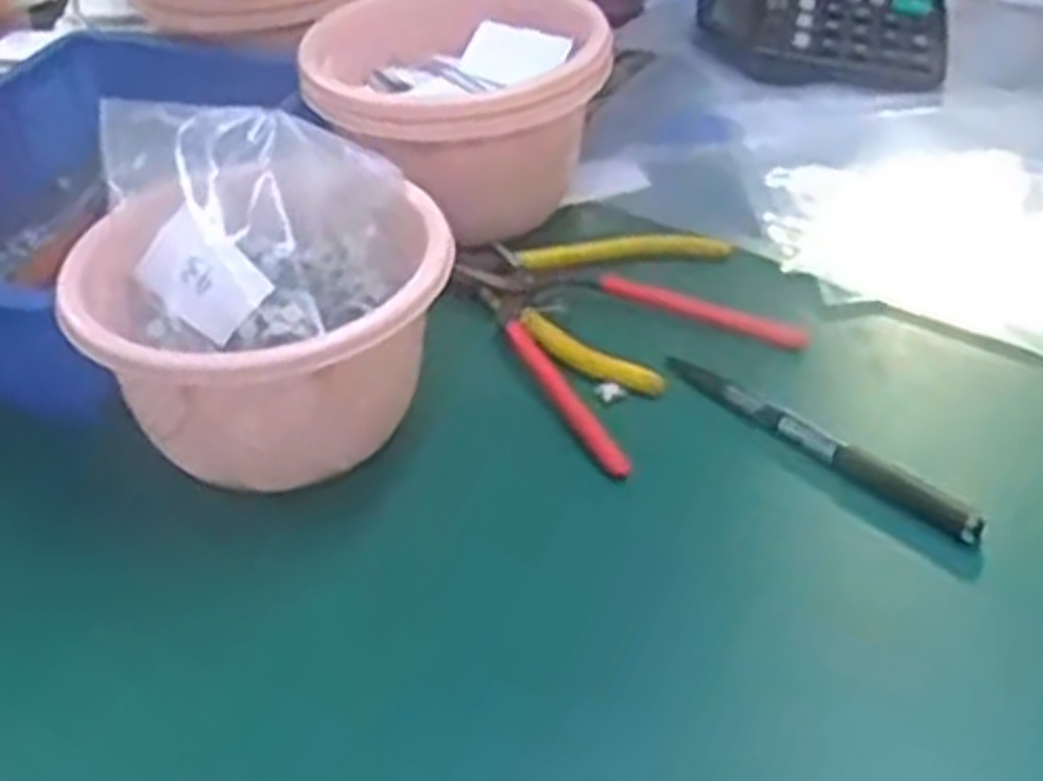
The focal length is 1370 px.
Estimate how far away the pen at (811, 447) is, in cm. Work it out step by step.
Opposite edges: (667, 361), (983, 537)
True size parallel to the image plane: about 14.1 cm
Size in the image = sqrt((983 - 667)^2 + (537 - 361)^2) = 362 px
Depth = focal length * true size / size in the image = 1370 * 14.1 / 362 = 53.4 cm
